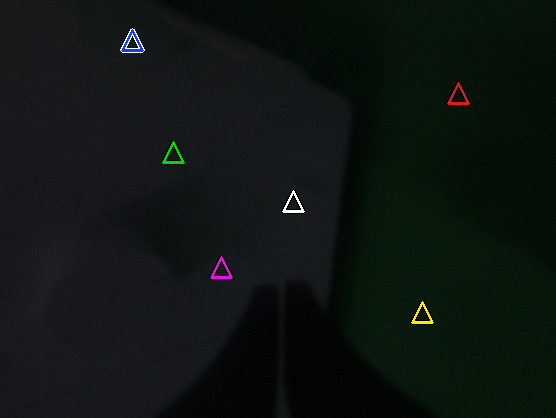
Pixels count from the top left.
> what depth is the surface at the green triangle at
approximately 13.7 cm
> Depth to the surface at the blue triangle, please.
approximately 21.2 cm
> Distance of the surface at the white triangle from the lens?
approximately 16.5 cm
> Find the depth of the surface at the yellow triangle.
approximately 17.3 cm
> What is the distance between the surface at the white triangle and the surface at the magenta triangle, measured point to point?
approximately 3.5 cm
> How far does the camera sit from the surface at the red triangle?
approximately 14.5 cm
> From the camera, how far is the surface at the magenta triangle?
approximately 16.5 cm
